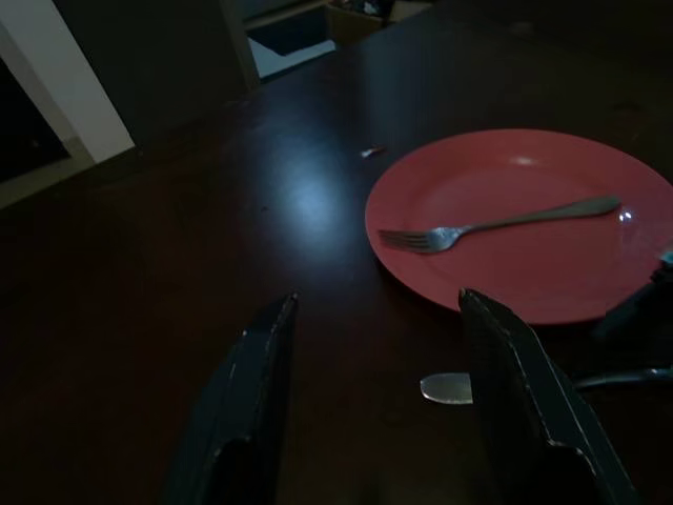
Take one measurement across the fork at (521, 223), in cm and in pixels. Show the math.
True size ≈ 15.8 cm
Edges: (389, 244), (618, 209)
Size in the image = sqrt((618 - 389)^2 + (244 - 209)^2) = 232 px
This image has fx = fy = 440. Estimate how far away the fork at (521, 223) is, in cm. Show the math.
Depth = focal length * true size / size in the image = 440 * 15.8 / 232 = 30.0 cm
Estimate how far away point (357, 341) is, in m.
0.26
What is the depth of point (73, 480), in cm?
23.2
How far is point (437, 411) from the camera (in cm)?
22.2
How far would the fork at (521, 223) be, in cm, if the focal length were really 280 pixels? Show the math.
Depth = focal length * true size / size in the image = 280 * 15.8 / 232 = 19.1 cm
